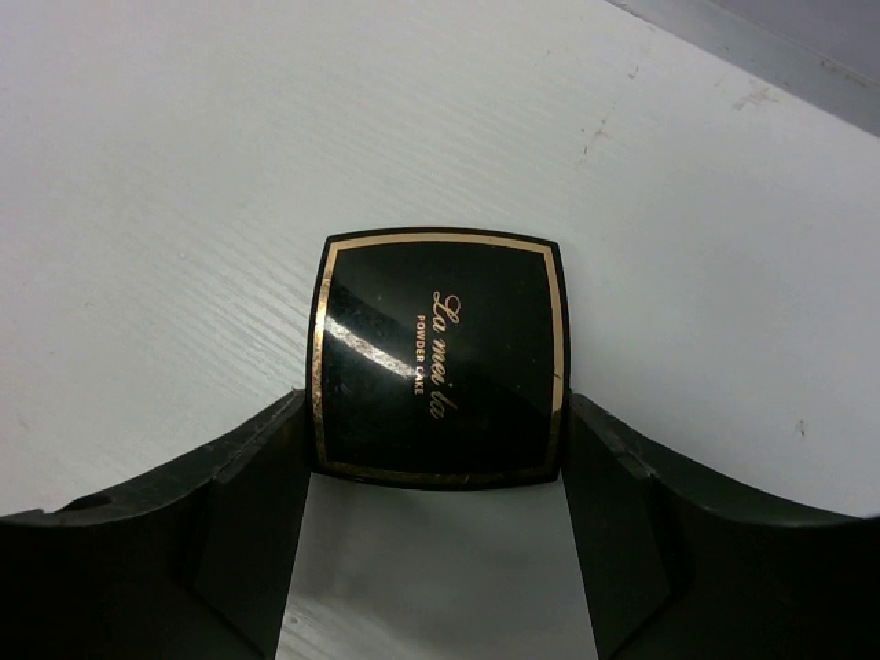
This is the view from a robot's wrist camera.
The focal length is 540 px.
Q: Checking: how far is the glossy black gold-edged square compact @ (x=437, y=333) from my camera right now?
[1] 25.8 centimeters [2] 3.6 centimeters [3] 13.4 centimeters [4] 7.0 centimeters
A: 3
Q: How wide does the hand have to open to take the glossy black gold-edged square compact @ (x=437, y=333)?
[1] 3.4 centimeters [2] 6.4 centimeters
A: 2
